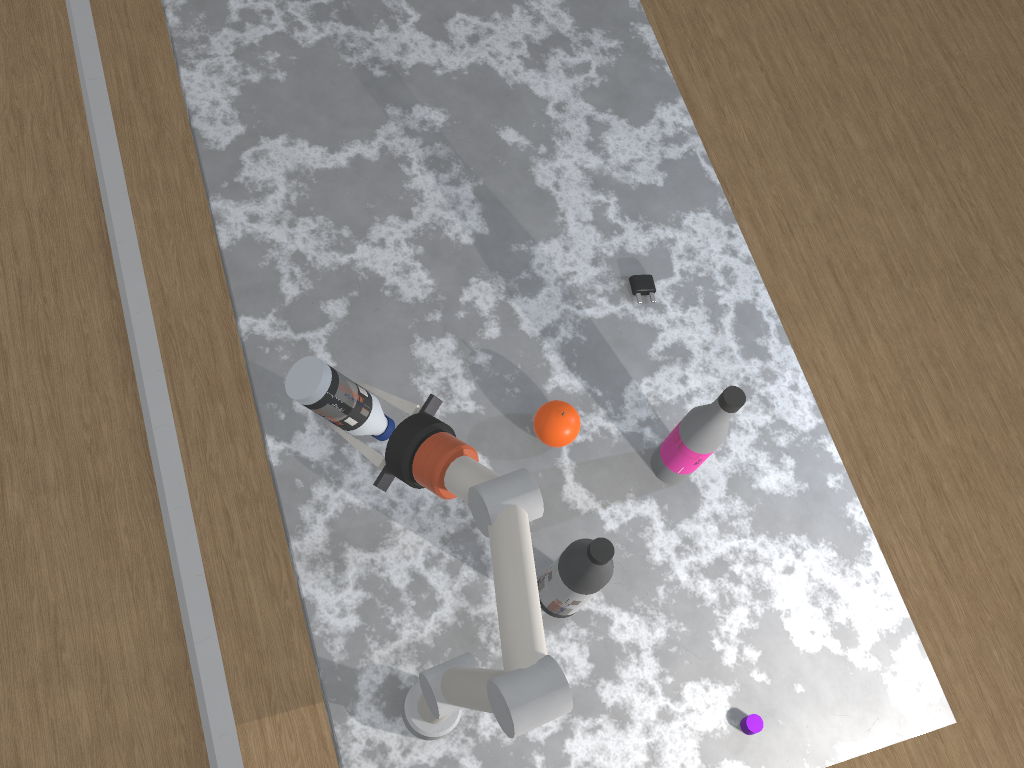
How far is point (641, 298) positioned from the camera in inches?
66.01

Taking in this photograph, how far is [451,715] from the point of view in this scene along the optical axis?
1.322 m

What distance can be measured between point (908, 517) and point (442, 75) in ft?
5.243

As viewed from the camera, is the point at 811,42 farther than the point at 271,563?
Yes

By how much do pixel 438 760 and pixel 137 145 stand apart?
183.6 cm

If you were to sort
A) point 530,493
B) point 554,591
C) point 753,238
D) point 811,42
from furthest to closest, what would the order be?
1. point 811,42
2. point 753,238
3. point 554,591
4. point 530,493

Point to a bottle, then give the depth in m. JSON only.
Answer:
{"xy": [696, 437], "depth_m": 1.436}

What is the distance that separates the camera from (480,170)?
172.7cm

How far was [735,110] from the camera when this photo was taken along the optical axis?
3110mm

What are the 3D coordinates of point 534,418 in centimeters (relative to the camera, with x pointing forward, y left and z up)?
(152.3, -3.1, -4.8)

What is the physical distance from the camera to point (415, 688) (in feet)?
4.353

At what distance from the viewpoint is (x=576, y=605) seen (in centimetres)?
138.5

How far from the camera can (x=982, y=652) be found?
2.542 m

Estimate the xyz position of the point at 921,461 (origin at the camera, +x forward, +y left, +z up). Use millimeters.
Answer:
(2734, -1013, -192)

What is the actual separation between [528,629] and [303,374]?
399 millimetres

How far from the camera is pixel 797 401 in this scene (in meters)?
1.671

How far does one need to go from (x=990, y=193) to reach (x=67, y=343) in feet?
8.262
